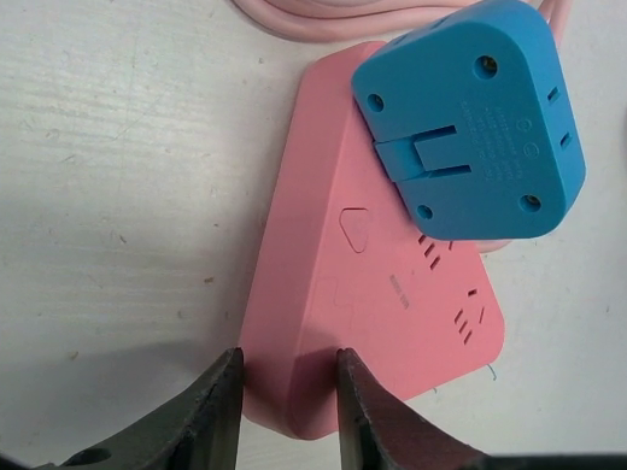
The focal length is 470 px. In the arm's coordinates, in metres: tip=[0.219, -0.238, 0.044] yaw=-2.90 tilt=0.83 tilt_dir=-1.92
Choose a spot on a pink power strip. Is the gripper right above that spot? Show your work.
Pink power strip: at (349, 275)
Spot straight below the gripper: (291, 356)
Gap right in the image: about 0.020 m
Gap up in the image: about 0.025 m
Image right, in the arm's axes = (cos(yaw), sin(yaw)) = (cos(-2.90), sin(-2.90)) = (-0.971, -0.239)
Image up, in the arm's axes = (-sin(yaw), cos(yaw)) = (0.239, -0.971)
Move = gap right * image right + gap up * image up = 0.020 * (-0.971, -0.239) + 0.025 * (0.239, -0.971) = (-0.013, -0.029) m
New position = tip + move = (0.219, -0.238) + (-0.013, -0.029) = (0.206, -0.267) m
Distance to move = sqrt((-0.013)^2 + (-0.029)^2) = 0.032 m
Lined up (within 0.02 m)? 0.032 >= 0.02, so no
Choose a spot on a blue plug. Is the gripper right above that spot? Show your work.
Blue plug: at (463, 103)
Spot straight below the gripper: (291, 356)
Gap right in the image: about 0.032 m
Gap up in the image: about 0.075 m
Image right, in the arm's axes = (cos(yaw), sin(yaw)) = (cos(-2.90), sin(-2.90)) = (-0.971, -0.239)
Image up, in the arm's axes = (-sin(yaw), cos(yaw)) = (0.239, -0.971)
Move = gap right * image right + gap up * image up = 0.032 * (-0.971, -0.239) + 0.075 * (0.239, -0.971) = (-0.013, -0.080) m
New position = tip + move = (0.219, -0.238) + (-0.013, -0.080) = (0.206, -0.318) m
Distance to move = sqrt((-0.013)^2 + (-0.080)^2) = 0.081 m
Lined up (within 0.02 m)? 0.081 >= 0.02, so no
